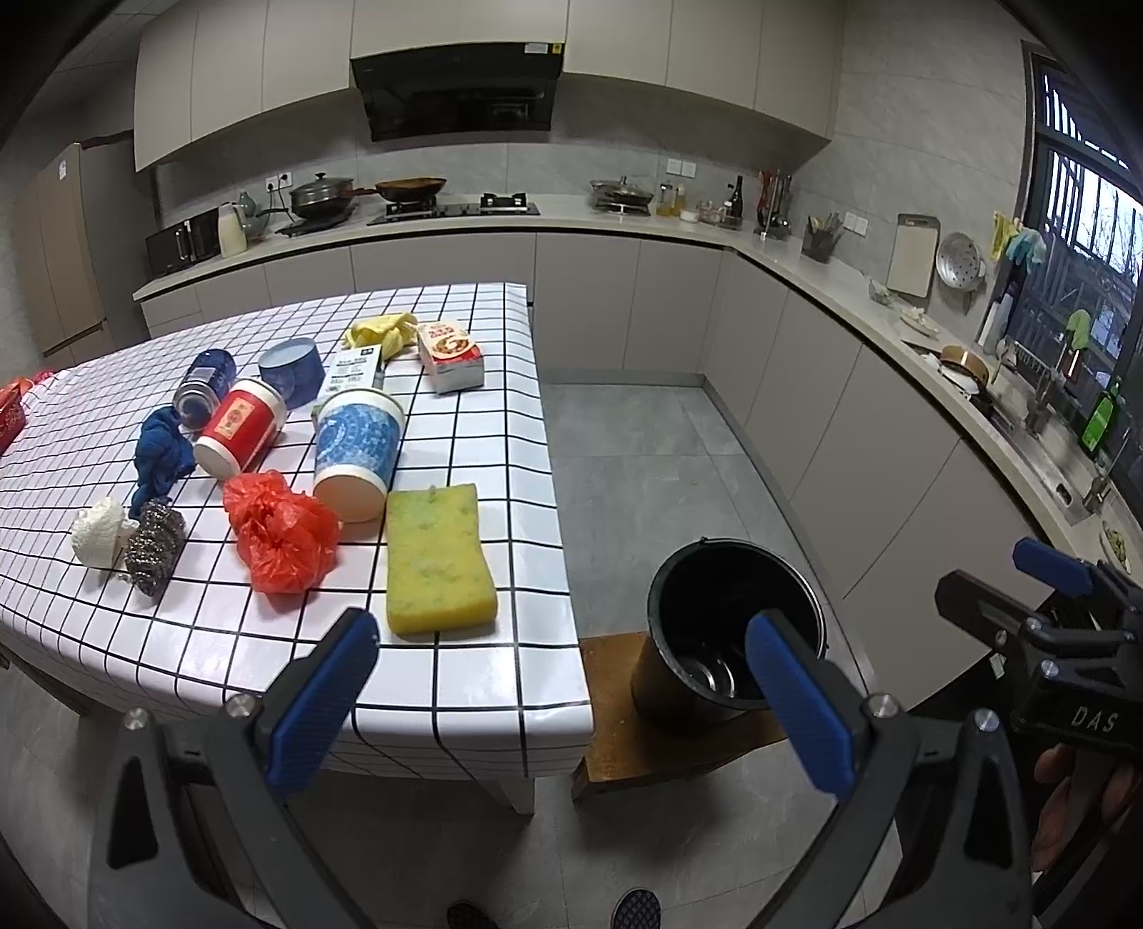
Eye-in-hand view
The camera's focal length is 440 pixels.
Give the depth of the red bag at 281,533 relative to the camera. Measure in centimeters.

Depth: 21.9 centimeters.

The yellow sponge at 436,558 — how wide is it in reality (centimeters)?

Maybe 5.7 centimeters.

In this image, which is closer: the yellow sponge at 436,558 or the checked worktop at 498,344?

The nearer one is the yellow sponge.

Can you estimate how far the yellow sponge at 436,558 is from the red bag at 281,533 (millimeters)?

Roughly 96 millimeters in a straight line.

